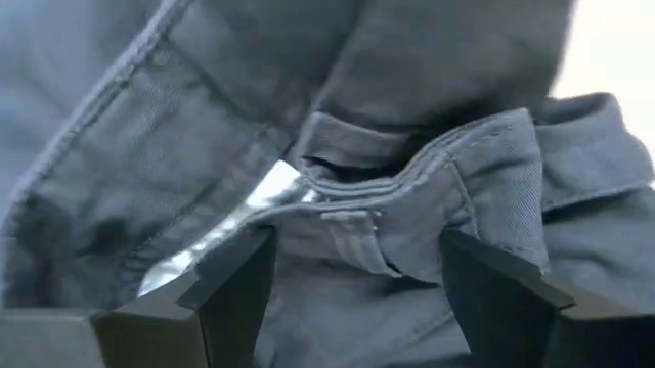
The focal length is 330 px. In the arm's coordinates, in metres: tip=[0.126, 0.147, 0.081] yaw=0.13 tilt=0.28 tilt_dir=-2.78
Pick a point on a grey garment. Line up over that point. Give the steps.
Grey garment: at (410, 204)
Going straight down, the gripper lands at: (360, 244)
Error right in the picture ≈ 0.014 m
Error up in the picture ≈ 0.017 m
Picture right, in the arm's axes = (cos(yaw), sin(yaw)) = (cos(0.13), sin(0.13)) = (0.992, 0.130)
Picture up, in the arm's axes = (-sin(yaw), cos(yaw)) = (-0.130, 0.992)
Move = error right · picture right + error up · picture up = 0.014 · (0.992, 0.130) + 0.017 · (-0.130, 0.992) = (0.012, 0.019) m
New position = tip + move = (0.126, 0.147) + (0.012, 0.019) = (0.138, 0.166) m
Length of the move = √(0.012² + 0.019²) = 0.022 m
Lined up before the move (within 0.02 m)? 0.022 ≥ 0.02, so no
